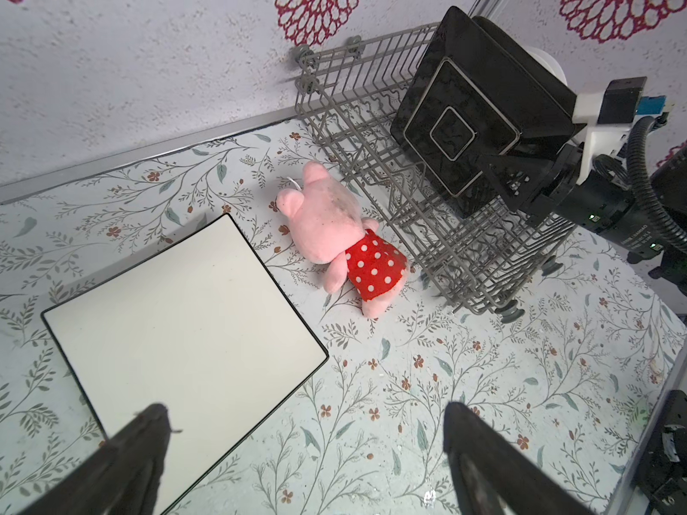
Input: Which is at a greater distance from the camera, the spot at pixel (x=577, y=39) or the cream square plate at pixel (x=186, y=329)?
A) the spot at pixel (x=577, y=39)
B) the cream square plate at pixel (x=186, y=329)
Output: A
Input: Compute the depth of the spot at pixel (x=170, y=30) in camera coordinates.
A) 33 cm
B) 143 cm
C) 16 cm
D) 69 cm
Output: A
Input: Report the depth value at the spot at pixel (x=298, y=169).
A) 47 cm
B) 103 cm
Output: A
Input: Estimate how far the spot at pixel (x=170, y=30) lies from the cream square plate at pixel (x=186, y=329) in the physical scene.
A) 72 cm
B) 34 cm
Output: B
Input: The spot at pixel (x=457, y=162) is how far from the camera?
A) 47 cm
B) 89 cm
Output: A
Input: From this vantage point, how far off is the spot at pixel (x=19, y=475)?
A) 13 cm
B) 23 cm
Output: B
